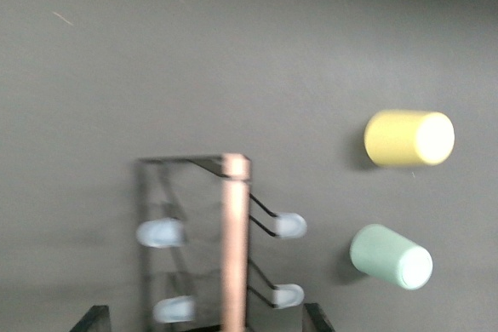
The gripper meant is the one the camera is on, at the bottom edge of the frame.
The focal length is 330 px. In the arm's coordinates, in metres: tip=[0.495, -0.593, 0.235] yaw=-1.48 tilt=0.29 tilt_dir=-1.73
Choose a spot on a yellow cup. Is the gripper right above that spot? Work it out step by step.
Yellow cup: at (400, 138)
Spot straight below the gripper: (162, 221)
Gap right in the picture ~ 0.291 m
Gap up in the picture ~ 0.097 m
Picture right, in the arm's axes = (cos(yaw), sin(yaw)) = (cos(-1.48), sin(-1.48)) = (0.091, -0.996)
Picture up, in the arm's axes = (-sin(yaw), cos(yaw)) = (0.996, 0.091)
Move = gap right * picture right + gap up * picture up = 0.291 * (0.091, -0.996) + 0.097 * (0.996, 0.091) = (0.123, -0.281) m
New position = tip + move = (0.495, -0.593) + (0.123, -0.281) = (0.618, -0.874) m
Distance to move = sqrt(0.123**2 + (-0.281)**2) = 0.307 m
Lined up (within 0.02 m)? 0.307 >= 0.02, so no
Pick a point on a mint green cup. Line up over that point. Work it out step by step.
Mint green cup: at (383, 254)
Spot straight below the gripper: (162, 221)
Gap right in the picture ~ 0.281 m
Gap up in the picture ~ -0.056 m
Picture right, in the arm's axes = (cos(yaw), sin(yaw)) = (cos(-1.48), sin(-1.48)) = (0.091, -0.996)
Picture up, in the arm's axes = (-sin(yaw), cos(yaw)) = (0.996, 0.091)
Move = gap right * picture right + gap up * picture up = 0.281 * (0.091, -0.996) + (-0.056) * (0.996, 0.091) = (-0.030, -0.285) m
New position = tip + move = (0.495, -0.593) + (-0.030, -0.285) = (0.465, -0.878) m
Distance to move = sqrt((-0.030)**2 + (-0.285)**2) = 0.287 m
Already lined up (within 0.02 m)? 0.287 >= 0.02, so no
